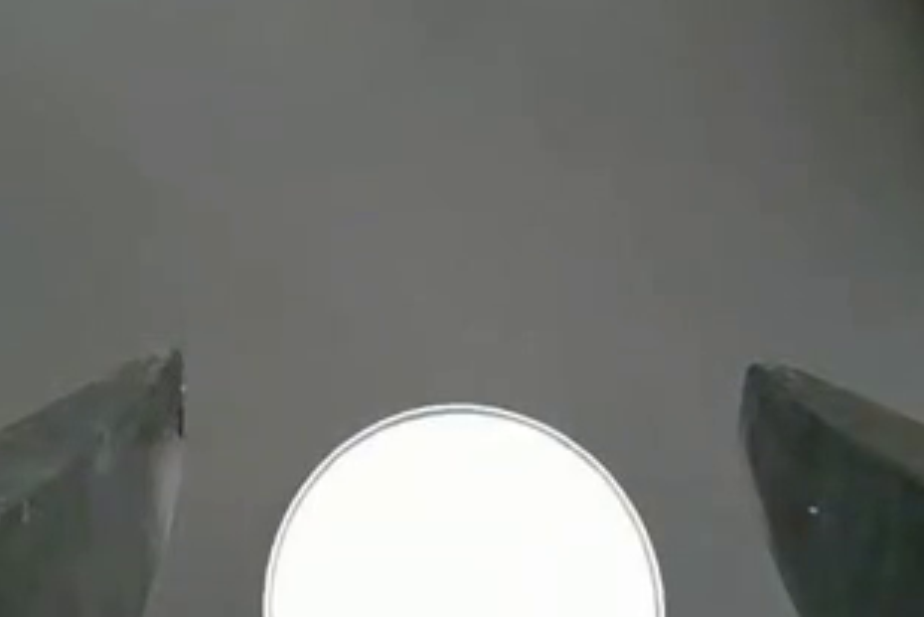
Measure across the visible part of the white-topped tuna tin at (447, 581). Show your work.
True span ≈ 8.5 cm
Opposite edges: (266, 581), (663, 581)
Span in the image = 663 − 266 = 397 px
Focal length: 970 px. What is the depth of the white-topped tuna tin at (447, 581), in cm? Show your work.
Depth = focal length × true span / span in the image = 970 × 8.5 / 397 = 20.8 cm
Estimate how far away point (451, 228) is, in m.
0.286
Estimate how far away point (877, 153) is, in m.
0.287
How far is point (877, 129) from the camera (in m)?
0.291
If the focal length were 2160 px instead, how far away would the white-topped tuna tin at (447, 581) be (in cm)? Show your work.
Depth = focal length × true span / span in the image = 2160 × 8.5 / 397 = 46.2 cm
